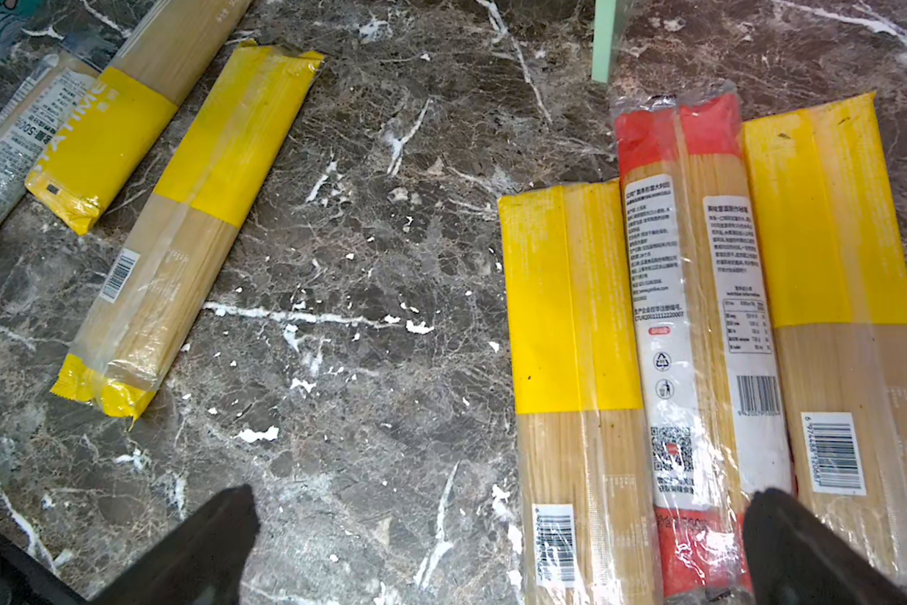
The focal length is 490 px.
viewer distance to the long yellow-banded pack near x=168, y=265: 37.8 centimetres
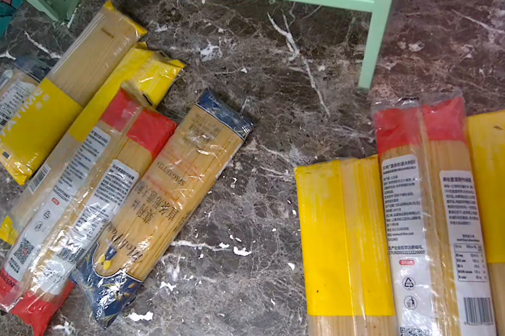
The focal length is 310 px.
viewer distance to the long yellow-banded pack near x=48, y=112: 42.4 centimetres
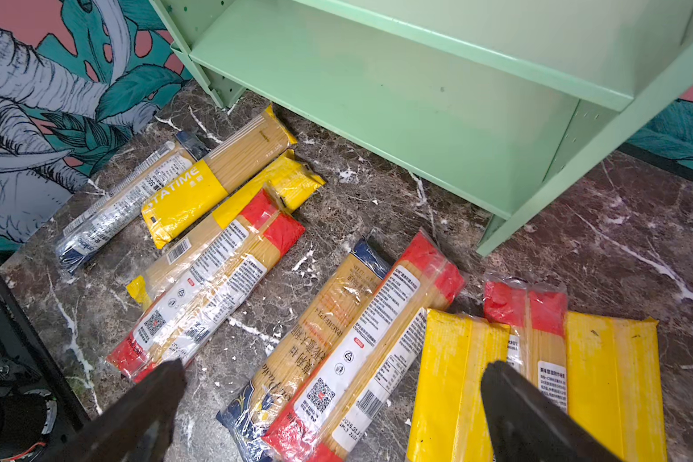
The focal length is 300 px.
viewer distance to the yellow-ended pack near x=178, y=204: 46.8 centimetres
